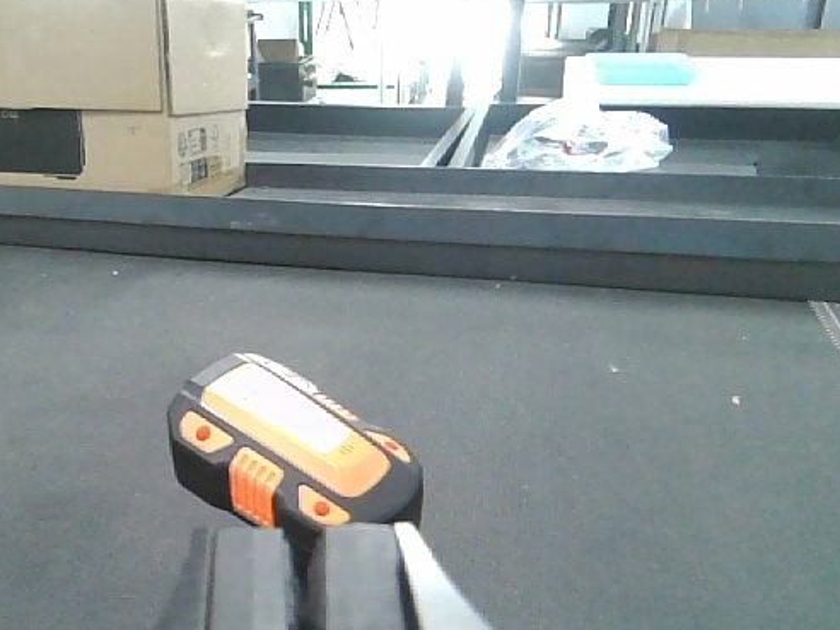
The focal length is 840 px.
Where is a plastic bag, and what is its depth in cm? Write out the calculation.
Position in the image: (565, 135)
Edges: (507, 133), (667, 138)
Size in pixels = √((667 − 507)² + (138 − 133)²) = 160 px
Actual size ≈ 28.0 cm
Distance = focal length × actual size / size in pixels = 840 × 28.0 / 160 = 147.0 cm
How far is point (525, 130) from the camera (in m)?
1.583
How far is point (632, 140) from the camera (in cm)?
148.6
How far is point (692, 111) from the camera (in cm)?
171.9
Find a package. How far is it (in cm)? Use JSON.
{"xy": [106, 86], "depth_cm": 94.5}
